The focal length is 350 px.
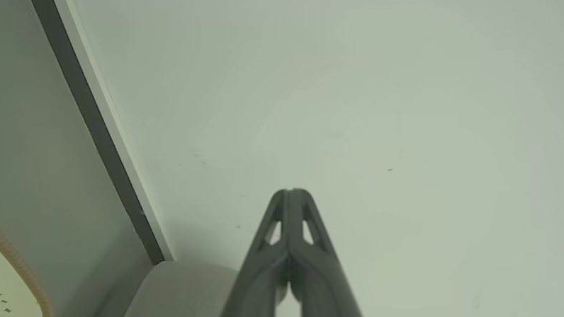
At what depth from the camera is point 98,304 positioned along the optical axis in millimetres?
681

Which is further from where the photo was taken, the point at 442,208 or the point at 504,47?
the point at 442,208

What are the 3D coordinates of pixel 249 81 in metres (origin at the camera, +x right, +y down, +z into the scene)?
(-0.054, -0.132, 0.602)

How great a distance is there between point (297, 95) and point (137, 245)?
0.522 metres

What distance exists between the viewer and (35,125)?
0.555 meters

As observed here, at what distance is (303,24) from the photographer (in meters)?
0.556

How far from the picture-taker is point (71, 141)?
640 millimetres

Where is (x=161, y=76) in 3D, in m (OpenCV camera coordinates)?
(-0.207, -0.141, 0.607)

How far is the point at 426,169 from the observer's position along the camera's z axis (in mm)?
647

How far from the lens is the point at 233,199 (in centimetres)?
72.0

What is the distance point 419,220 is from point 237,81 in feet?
1.466

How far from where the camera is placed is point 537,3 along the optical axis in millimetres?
490

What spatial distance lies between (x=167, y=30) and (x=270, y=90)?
0.628ft

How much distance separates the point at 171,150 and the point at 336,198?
1.129 ft

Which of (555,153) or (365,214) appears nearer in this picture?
(555,153)

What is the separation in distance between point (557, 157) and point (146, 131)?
0.743m

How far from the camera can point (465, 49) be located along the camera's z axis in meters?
0.555

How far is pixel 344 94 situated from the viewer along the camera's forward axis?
0.604 meters

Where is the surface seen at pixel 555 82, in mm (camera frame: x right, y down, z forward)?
(423, -118, 519)

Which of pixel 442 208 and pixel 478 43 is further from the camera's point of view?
pixel 442 208

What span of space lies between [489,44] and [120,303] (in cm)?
84.8
